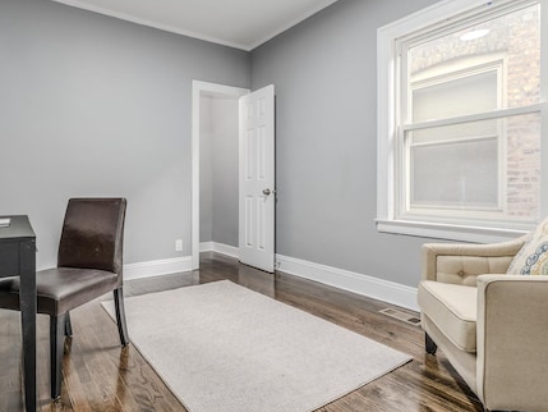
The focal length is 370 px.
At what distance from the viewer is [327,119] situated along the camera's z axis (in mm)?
3624

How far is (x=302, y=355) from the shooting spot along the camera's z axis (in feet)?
7.11

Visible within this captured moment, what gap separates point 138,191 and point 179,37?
1.76 metres

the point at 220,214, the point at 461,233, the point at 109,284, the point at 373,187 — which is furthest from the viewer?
the point at 220,214

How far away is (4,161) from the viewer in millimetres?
2838

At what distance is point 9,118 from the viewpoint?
2.85 metres

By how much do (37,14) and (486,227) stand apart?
13.0 feet

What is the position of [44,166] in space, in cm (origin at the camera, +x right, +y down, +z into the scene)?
(-206, -35, 305)

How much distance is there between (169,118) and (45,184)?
142 centimetres

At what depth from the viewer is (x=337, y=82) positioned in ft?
11.5

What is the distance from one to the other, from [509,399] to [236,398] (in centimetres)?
106

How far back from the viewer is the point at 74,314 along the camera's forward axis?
262 centimetres

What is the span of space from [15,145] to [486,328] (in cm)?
344

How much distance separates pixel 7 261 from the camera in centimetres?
122

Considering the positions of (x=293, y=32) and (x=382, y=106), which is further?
(x=293, y=32)

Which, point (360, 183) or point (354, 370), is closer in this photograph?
point (354, 370)

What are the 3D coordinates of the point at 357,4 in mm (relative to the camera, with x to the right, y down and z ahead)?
(713, -1779, 3301)

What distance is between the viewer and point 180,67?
391cm

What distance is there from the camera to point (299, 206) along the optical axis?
3966 millimetres

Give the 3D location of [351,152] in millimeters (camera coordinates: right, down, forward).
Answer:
(677, -484, 3427)

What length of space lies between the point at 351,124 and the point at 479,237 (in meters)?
1.36

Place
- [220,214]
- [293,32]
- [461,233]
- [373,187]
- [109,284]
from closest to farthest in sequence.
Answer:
[109,284], [461,233], [373,187], [293,32], [220,214]

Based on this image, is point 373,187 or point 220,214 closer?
point 373,187
